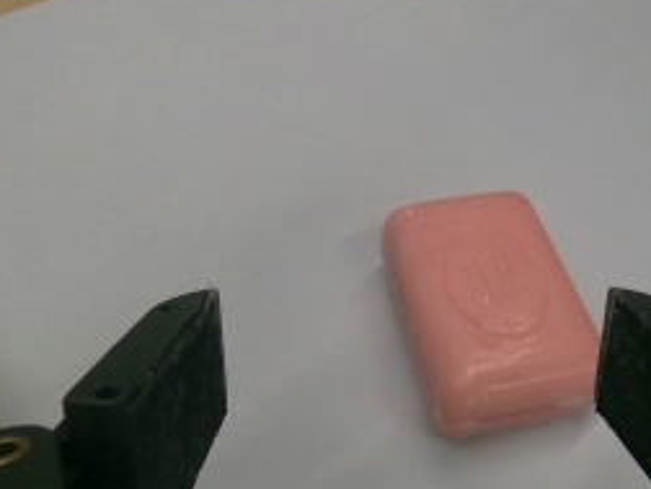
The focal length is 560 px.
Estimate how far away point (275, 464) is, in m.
0.166
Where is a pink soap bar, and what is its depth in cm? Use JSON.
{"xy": [499, 324], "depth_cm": 16.2}
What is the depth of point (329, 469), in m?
0.165
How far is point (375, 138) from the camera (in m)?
0.248
